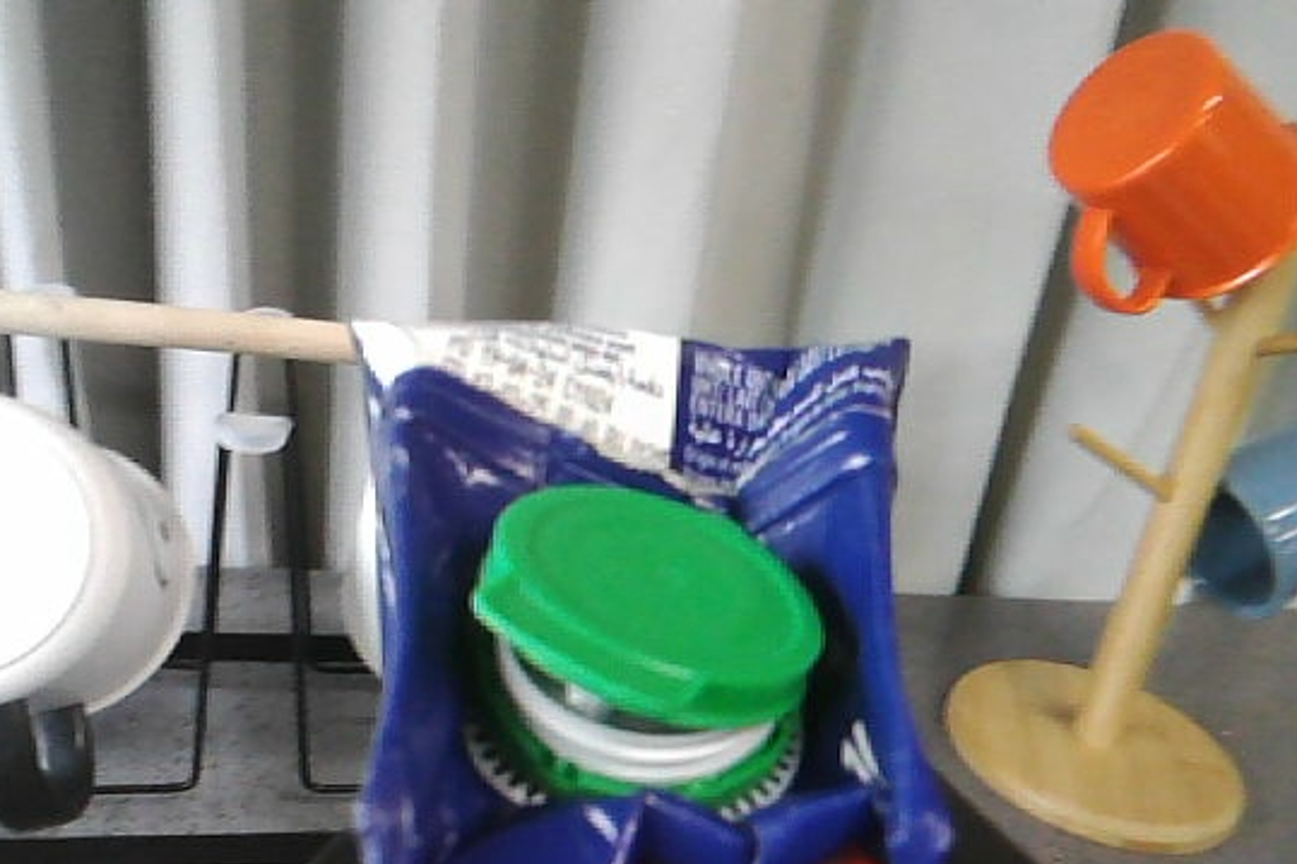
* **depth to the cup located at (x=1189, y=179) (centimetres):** 38.7
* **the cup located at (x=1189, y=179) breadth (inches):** 3.5
